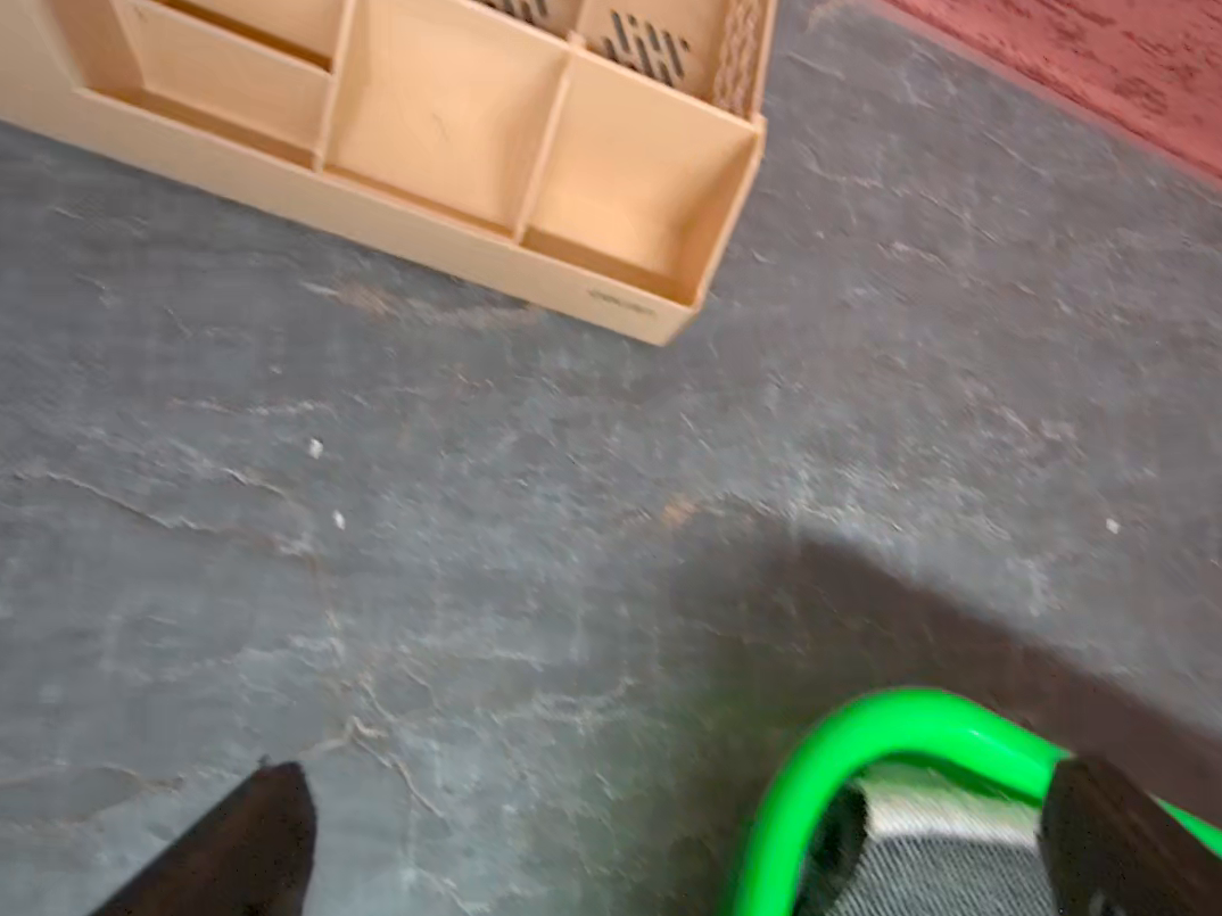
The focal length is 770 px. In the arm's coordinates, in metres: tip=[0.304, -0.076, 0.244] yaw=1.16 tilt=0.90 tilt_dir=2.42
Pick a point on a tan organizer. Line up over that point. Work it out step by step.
Tan organizer: at (387, 91)
Spot straight below the gripper: (464, 720)
Error right in the image ≈ -0.061 m
Error up in the image ≈ 0.237 m
Image right, in the arm's axes = (cos(yaw), sin(yaw)) = (cos(1.16), sin(1.16)) = (0.399, 0.917)
Image up, in the arm's axes = (-sin(yaw), cos(yaw)) = (-0.917, 0.399)
Move = error right × image right + error up × image up = -0.061 × (0.399, 0.917) + 0.237 × (-0.917, 0.399) = (-0.242, 0.039) m
Target = tip + move = (0.304, -0.076) + (-0.242, 0.039) = (0.062, -0.037) m
Distance to move = √((-0.242)² + 0.039²) = 0.245 m
Lined up before moving (within 0.02 m)? 0.245 ≥ 0.02, so no
